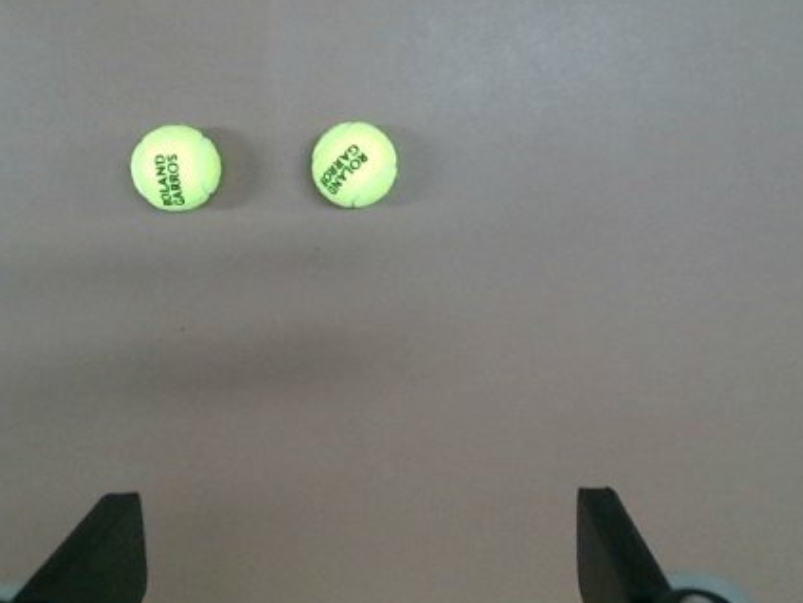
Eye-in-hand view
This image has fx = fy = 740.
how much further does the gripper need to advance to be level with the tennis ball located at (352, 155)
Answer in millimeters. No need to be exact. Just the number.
412
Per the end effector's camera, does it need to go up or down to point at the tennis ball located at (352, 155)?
up
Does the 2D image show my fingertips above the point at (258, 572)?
yes
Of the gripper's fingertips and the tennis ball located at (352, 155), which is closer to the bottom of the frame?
the gripper's fingertips
